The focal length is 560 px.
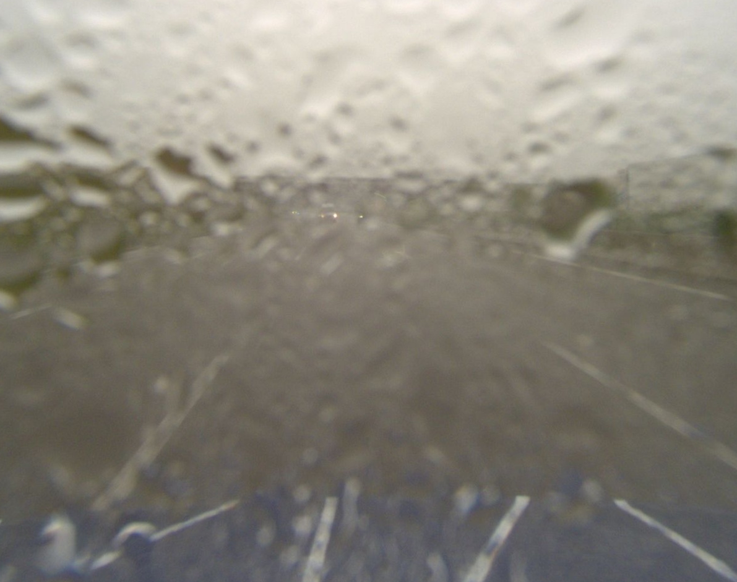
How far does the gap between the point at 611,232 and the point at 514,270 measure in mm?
3785

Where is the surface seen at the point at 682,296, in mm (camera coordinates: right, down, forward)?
(5371, 35, 10233)

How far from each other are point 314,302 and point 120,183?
147 ft

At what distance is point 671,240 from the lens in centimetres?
1266

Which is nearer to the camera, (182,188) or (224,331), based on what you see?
(224,331)

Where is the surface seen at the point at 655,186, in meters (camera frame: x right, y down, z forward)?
(16.31, -6.13, 33.06)

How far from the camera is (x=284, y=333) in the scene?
767cm

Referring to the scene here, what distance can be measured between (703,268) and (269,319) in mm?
8646

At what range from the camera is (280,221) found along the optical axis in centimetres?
400

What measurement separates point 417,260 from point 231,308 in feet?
29.8

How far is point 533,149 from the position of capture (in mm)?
3170

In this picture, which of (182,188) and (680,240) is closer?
(680,240)

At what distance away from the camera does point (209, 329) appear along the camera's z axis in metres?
8.08

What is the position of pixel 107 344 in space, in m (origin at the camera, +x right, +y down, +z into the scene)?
(-3.45, 0.68, 7.31)

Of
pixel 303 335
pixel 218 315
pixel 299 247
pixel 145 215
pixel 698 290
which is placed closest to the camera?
pixel 303 335

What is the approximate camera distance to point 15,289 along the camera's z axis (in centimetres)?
1322

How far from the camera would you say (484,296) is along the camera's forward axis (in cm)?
1057

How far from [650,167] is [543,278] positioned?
973 inches

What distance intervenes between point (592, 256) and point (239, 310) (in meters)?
10.7

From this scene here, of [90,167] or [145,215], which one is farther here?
[90,167]

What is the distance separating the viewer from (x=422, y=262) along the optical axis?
666 inches

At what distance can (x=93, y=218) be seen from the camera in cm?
3305

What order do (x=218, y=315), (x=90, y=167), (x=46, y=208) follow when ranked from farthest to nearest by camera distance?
1. (x=90, y=167)
2. (x=46, y=208)
3. (x=218, y=315)
